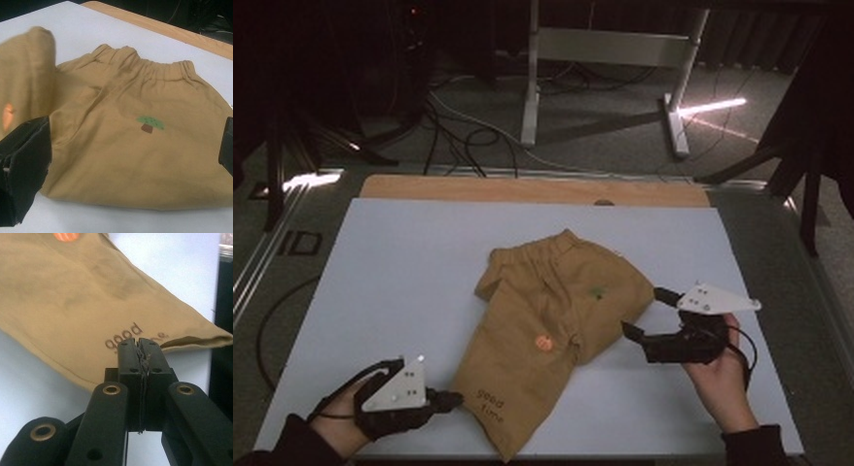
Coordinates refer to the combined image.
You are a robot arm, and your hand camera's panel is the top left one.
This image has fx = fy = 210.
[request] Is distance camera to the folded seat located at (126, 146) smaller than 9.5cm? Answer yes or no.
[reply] no
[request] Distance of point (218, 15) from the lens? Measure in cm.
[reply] Along the camera's viewing axis, point (218, 15) is 187.3cm out.
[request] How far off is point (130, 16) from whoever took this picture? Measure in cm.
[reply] Point (130, 16) sits 56.4cm from the camera.
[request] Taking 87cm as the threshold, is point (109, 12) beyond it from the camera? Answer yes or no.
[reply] no
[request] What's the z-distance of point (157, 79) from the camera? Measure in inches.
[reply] The estimated depth of point (157, 79) from the camera is 12.6in.
